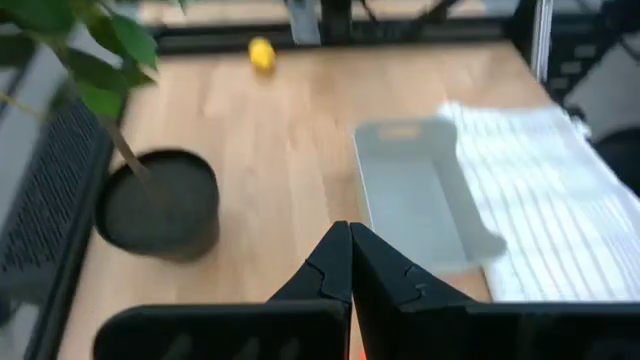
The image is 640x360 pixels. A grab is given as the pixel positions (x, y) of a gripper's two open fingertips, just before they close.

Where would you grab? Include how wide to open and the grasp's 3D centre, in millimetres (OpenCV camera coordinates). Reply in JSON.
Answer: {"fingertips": [[436, 179], [465, 174]], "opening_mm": 42, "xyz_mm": [172, -8, 435]}

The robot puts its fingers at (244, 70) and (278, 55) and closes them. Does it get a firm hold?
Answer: Yes

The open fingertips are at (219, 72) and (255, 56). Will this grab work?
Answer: No

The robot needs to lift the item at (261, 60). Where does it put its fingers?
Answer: [[245, 64], [279, 61]]

